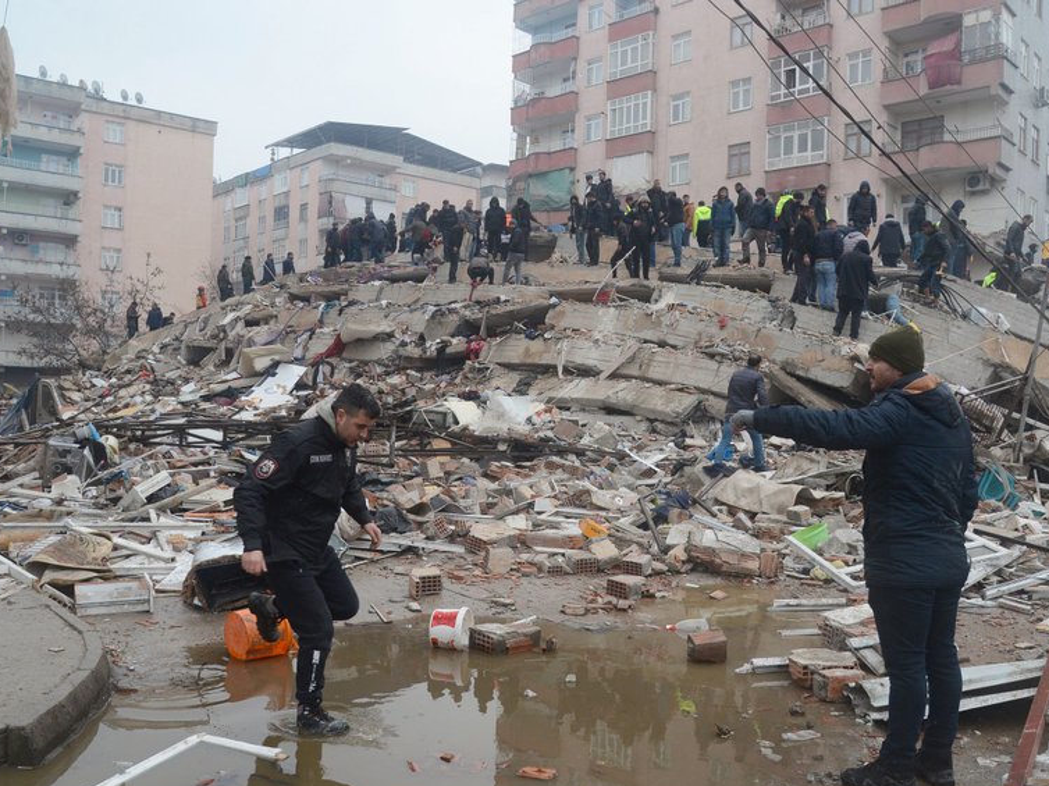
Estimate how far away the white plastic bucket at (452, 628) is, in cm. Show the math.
Endpoints: (427, 628), (470, 628)
Actual size ≈ 27.0 cm
Apparent size = 470 - 427 = 43 px
Focal length ≈ 910 px
Depth = focal length * actual size / apparent size = 910 * 27.0 / 43 = 571.4 cm
